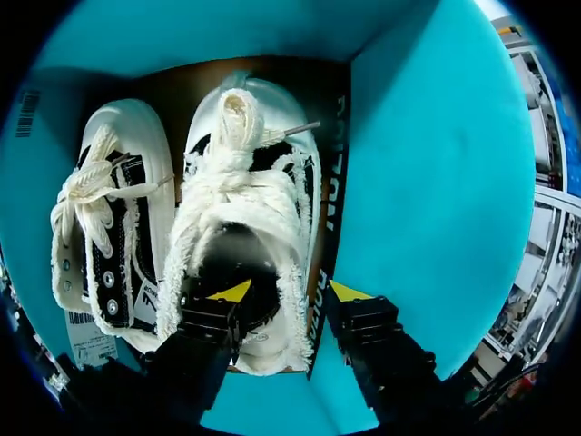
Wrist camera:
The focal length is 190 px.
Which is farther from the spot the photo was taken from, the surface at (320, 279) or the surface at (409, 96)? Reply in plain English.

Probably the surface at (320, 279).

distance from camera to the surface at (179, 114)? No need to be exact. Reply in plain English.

132 mm from the camera.

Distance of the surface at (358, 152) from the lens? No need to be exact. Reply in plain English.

Depth: 121 mm.

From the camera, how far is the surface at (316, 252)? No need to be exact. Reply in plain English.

It's about 173 mm away.

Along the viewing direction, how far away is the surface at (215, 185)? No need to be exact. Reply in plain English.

Estimated at 81 mm.

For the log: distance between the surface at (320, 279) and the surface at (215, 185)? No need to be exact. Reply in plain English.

Roughly 131 mm.

